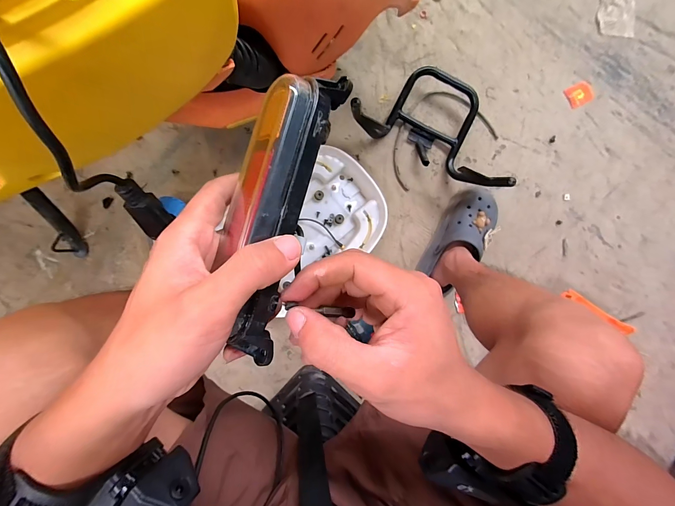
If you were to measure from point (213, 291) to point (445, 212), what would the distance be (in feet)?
2.140

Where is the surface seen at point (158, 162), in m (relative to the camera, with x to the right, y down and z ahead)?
(-0.379, -0.191, 0.649)

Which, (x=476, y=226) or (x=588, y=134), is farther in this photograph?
(x=588, y=134)

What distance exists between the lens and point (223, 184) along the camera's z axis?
18.5cm

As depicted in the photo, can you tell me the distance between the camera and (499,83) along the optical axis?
29.09 inches

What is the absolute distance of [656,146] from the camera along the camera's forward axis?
790 mm

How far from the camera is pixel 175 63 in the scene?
229 millimetres

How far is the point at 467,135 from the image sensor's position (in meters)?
0.721

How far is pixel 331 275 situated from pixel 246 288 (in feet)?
0.159

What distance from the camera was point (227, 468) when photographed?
0.340m

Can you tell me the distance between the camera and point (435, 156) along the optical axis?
28.11 inches

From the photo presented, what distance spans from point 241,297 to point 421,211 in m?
0.628

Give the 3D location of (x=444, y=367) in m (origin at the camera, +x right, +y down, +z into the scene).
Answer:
(0.056, 0.059, 0.160)

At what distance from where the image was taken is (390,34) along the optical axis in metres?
0.716

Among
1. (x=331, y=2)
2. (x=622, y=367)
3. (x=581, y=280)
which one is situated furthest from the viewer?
(x=581, y=280)

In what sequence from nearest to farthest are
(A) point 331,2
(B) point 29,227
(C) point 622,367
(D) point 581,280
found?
(C) point 622,367, (A) point 331,2, (B) point 29,227, (D) point 581,280

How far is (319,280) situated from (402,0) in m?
0.488

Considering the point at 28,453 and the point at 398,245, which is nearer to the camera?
the point at 28,453

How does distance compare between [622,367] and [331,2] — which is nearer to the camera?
[622,367]

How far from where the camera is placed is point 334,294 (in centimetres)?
18.6

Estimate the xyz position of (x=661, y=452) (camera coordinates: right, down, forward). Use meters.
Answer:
(0.796, 0.489, 0.753)

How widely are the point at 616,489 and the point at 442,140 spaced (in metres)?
0.658

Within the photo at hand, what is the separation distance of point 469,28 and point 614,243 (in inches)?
24.98
